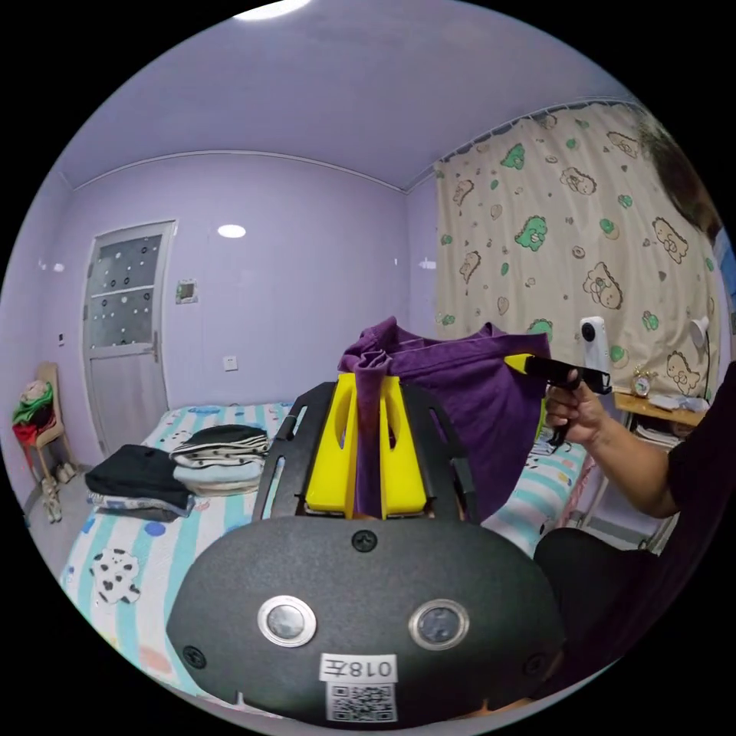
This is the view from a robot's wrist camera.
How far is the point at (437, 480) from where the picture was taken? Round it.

7 centimeters.

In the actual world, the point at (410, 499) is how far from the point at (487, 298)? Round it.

174 centimeters.

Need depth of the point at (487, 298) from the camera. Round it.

144 centimeters.

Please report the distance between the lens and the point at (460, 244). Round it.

155 centimeters.

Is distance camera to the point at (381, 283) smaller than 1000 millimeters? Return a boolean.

False

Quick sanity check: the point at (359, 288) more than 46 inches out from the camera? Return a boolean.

True

